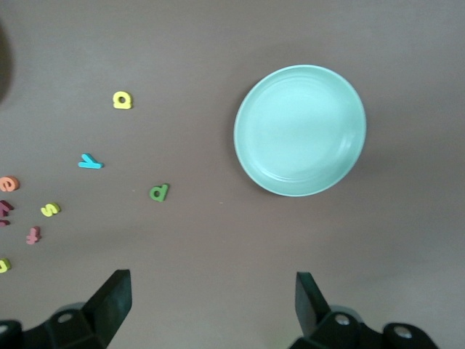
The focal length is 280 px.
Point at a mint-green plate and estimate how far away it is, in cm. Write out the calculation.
Pixel: (301, 125)
Opposite edges: (234, 130), (365, 130)
Span in the image = 365 - 234 = 131 px
True span: about 19.9 cm
Depth = focal length * true span / span in the image = 280 * 19.9 / 131 = 42.5 cm
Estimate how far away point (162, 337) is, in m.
0.565
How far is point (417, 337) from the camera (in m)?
0.092
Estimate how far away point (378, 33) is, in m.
0.407
